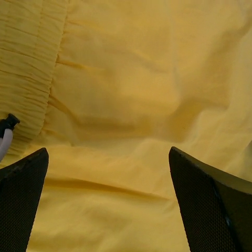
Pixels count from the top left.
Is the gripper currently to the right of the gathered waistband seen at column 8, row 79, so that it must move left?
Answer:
Yes.
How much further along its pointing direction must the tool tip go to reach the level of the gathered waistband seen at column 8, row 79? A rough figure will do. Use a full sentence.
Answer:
The gripper's remaining advance to be level with the gathered waistband seen at column 8, row 79 is 3 cm.
